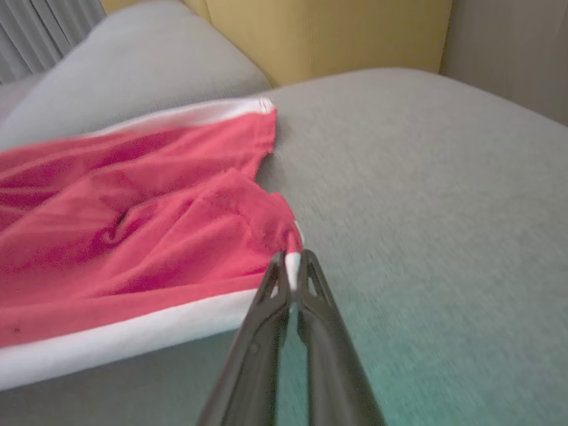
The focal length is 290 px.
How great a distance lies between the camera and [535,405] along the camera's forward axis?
0.11 meters

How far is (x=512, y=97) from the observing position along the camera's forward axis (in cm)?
48.5

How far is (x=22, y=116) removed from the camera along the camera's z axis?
0.55 meters

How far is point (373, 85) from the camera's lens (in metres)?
0.36

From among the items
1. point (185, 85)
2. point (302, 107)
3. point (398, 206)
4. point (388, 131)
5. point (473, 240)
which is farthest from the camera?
point (185, 85)

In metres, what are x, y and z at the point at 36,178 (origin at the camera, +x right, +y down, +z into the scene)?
(-0.169, -0.023, 0.202)

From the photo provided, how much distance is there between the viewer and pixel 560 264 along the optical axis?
0.15 meters

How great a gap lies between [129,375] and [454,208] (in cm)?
19.6

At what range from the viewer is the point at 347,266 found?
6.20 inches

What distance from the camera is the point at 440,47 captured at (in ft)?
1.84

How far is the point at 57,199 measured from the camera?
6.74 inches

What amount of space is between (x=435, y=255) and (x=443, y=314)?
34 millimetres

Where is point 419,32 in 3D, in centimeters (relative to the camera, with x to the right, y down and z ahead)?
(24.0, -31.8, 52.8)

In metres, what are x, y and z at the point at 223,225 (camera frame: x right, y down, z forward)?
(-0.030, 0.006, 0.148)

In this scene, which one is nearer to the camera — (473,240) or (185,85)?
(473,240)

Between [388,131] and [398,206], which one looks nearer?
[398,206]

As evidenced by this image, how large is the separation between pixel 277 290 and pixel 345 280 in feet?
0.24

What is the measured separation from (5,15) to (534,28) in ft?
12.04

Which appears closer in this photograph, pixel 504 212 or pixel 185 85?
pixel 504 212

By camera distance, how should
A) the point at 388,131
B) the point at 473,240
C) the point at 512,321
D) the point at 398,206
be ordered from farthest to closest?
the point at 388,131 → the point at 398,206 → the point at 473,240 → the point at 512,321

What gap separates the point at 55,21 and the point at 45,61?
1.197 feet

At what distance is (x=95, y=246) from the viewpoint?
16.2cm

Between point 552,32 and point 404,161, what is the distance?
0.41 meters
